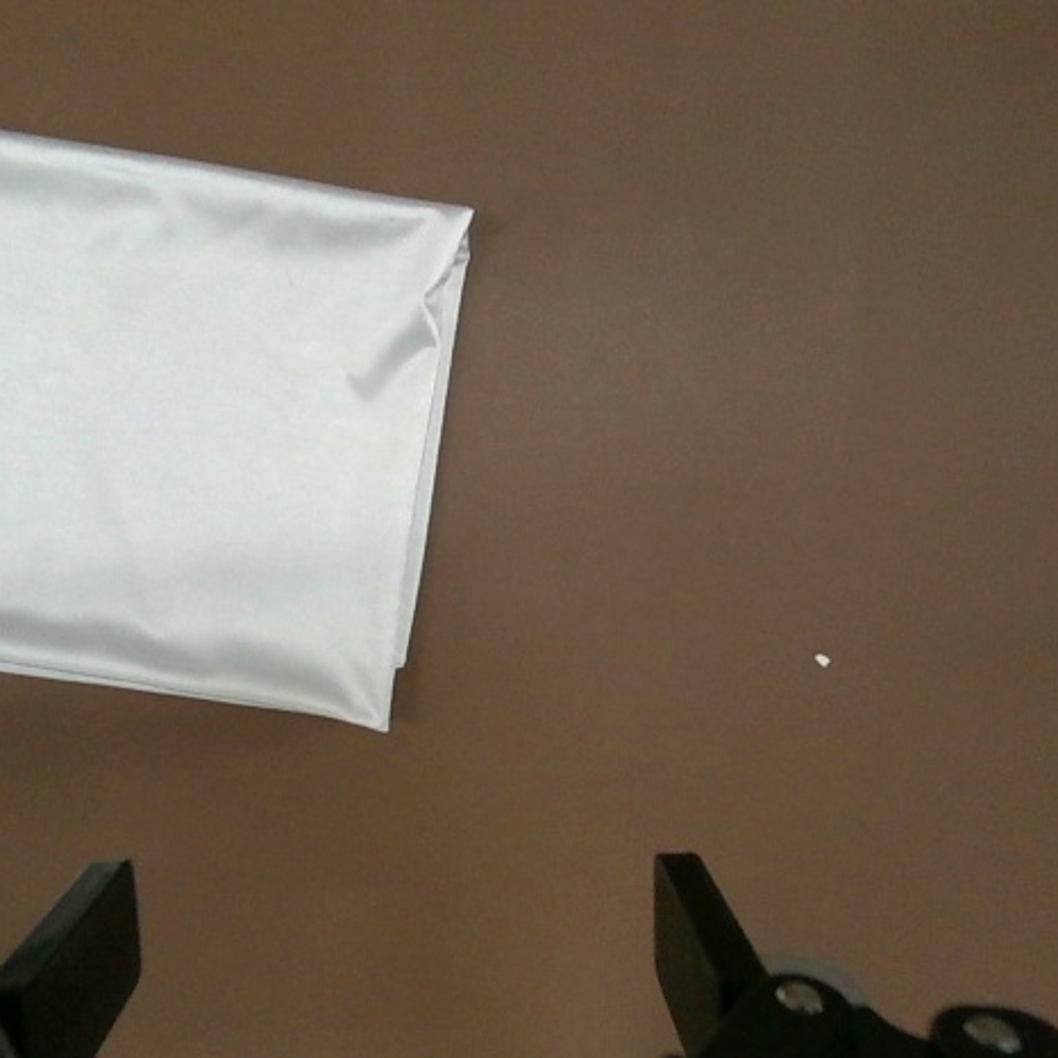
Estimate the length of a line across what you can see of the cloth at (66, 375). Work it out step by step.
True size ≈ 34.8 cm
Edges: (22, 671), (100, 147)
Size in the image = sqrt((100 - 22)^2 + (671 - 147)^2) = 530 px
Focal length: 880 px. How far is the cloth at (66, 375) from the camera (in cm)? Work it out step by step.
Distance from the camera = focal length * true size / size in the image = 880 * 34.8 / 530 = 57.8 cm
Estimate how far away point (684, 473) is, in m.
0.598
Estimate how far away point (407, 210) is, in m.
0.561
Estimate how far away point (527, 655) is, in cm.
61.0
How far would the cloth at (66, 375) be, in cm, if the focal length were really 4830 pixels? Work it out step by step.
Distance from the camera = focal length * true size / size in the image = 4830 * 34.8 / 530 = 317.1 cm
